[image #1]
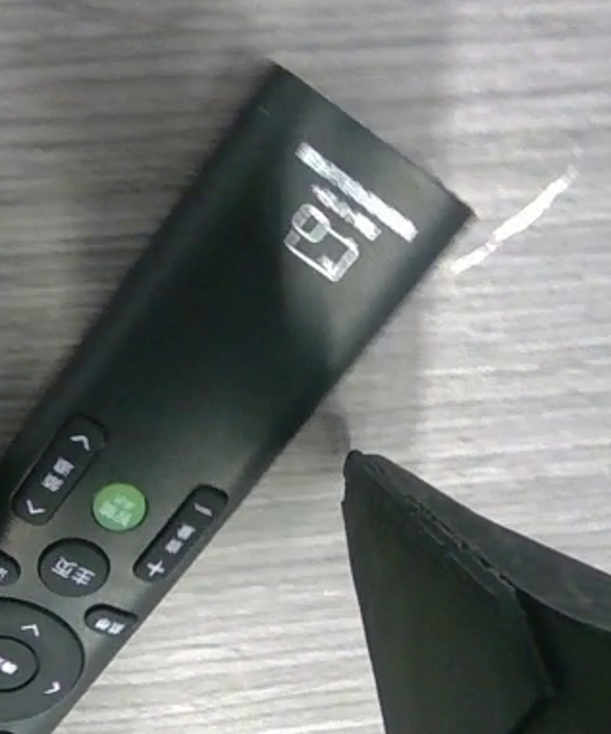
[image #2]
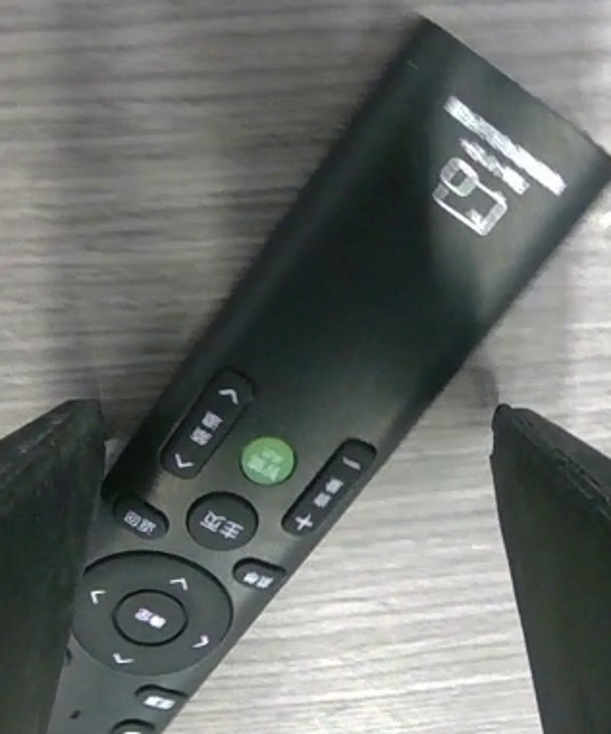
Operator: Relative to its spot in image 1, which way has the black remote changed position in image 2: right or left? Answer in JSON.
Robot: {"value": "right"}
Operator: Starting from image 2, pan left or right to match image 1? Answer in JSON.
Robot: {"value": "right"}
